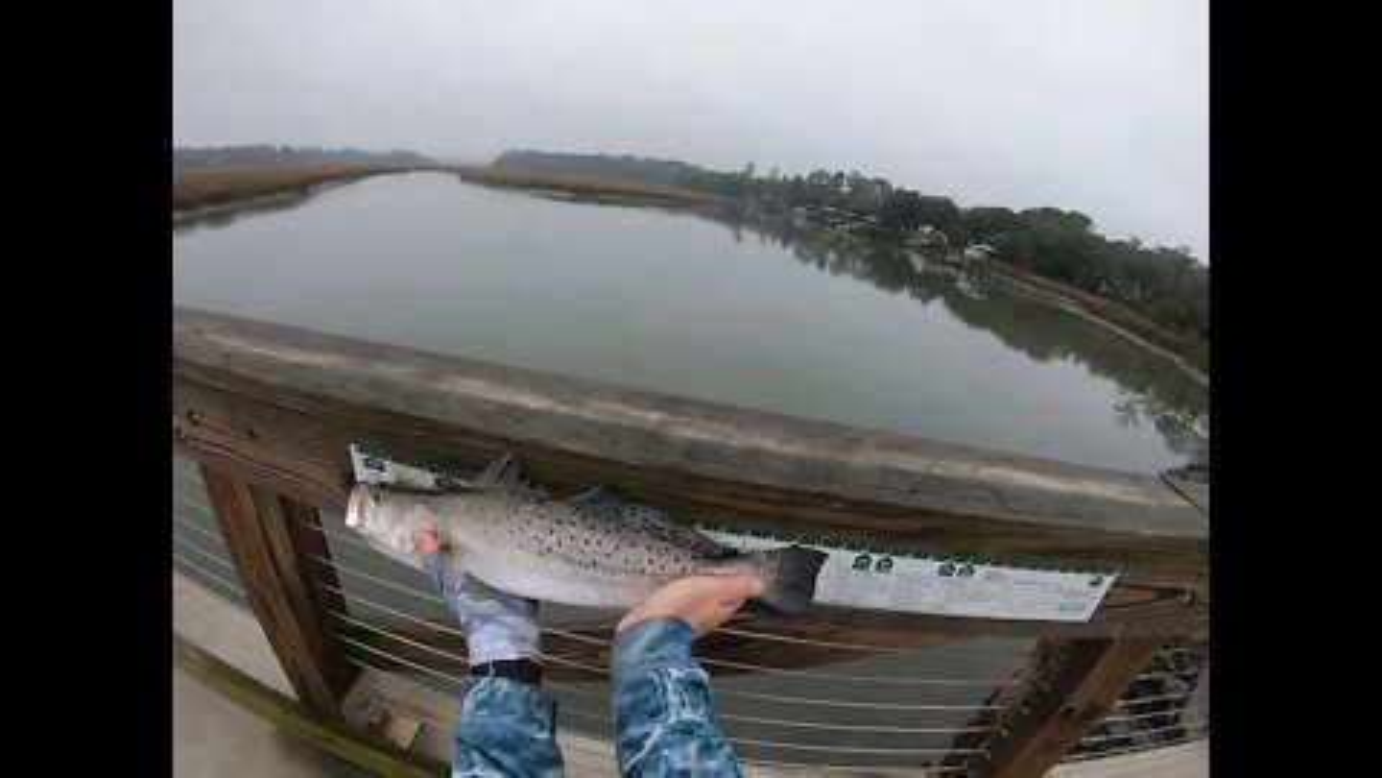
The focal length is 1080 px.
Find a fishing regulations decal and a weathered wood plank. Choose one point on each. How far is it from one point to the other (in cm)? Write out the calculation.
Fishing regulations decal: pixel (870, 566), depth: about 130.3 cm
Weathered wood plank: pixel (666, 456), depth: about 120.4 cm
Gap across the image: about 28.1 cm
Depth gap = 130.3 - 120.4 = 9.9 cm
Total distance = sqrt(gap across the image^2 + depth gap^2) = sqrt(28.1^2 + 9.9^2) = 29.8 cm
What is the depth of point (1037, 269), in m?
1.171
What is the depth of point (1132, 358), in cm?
119.4
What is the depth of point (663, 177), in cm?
122.2
